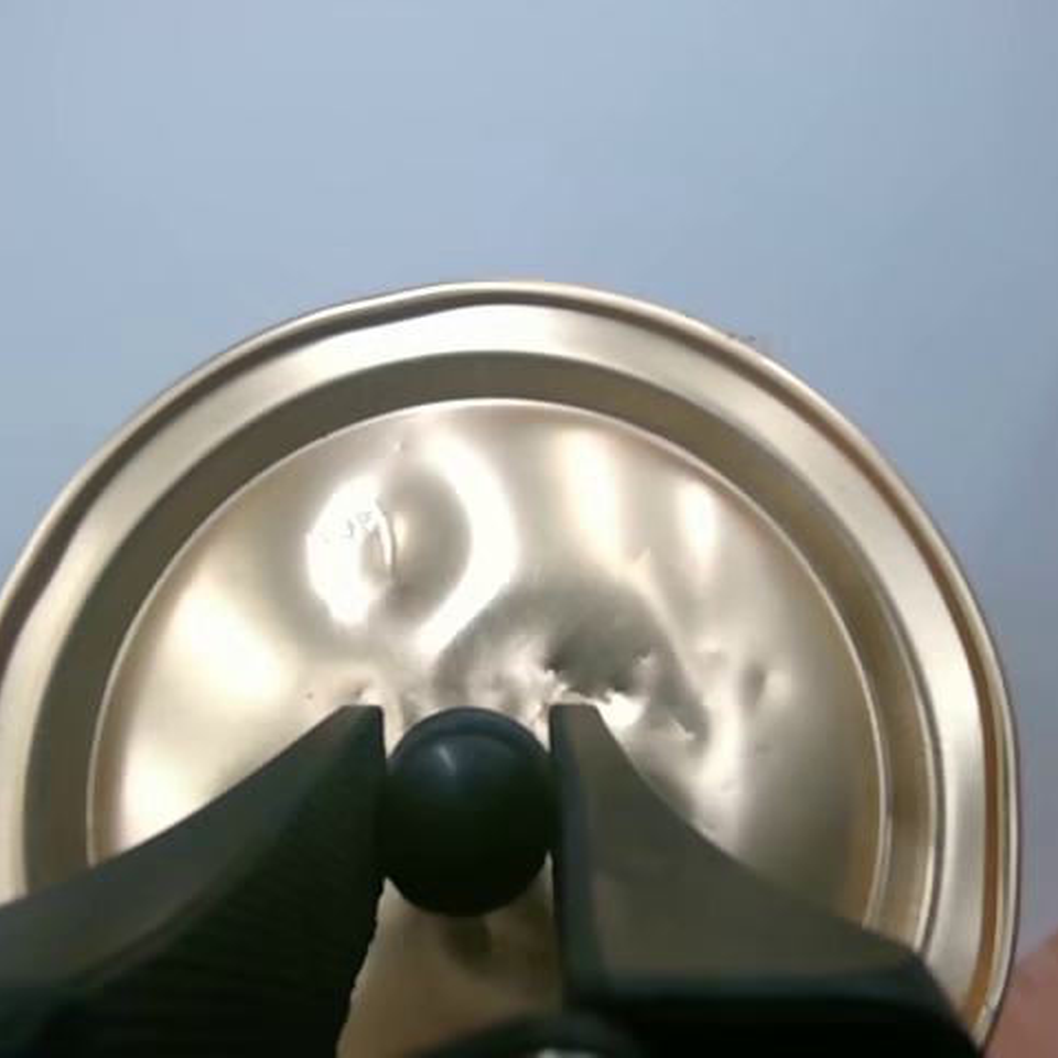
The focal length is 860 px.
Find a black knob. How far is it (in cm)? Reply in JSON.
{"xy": [468, 799], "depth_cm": 11.7}
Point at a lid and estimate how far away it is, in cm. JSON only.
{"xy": [512, 497], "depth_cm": 15.1}
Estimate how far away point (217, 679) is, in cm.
15.0
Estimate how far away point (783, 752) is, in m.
0.14
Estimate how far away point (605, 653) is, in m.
0.15
